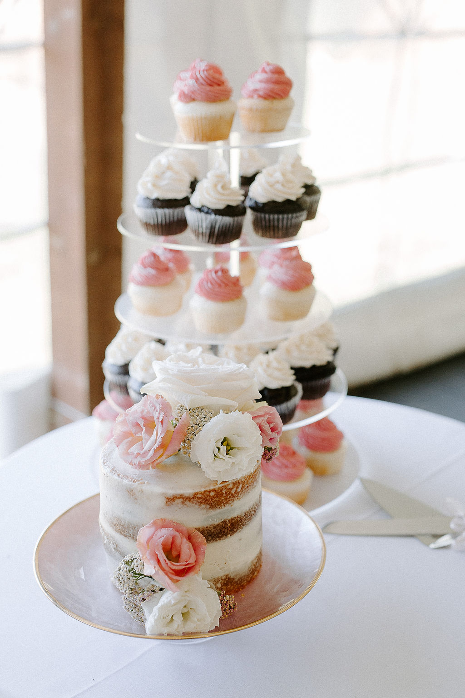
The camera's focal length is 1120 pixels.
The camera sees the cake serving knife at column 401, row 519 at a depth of 1198 mm.
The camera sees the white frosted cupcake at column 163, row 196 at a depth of 1278 mm.
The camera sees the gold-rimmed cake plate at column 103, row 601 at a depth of 993 mm.
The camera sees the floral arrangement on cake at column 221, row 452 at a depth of 939 mm.
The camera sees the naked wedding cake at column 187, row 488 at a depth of 947 mm.
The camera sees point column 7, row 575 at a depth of 1098 mm.
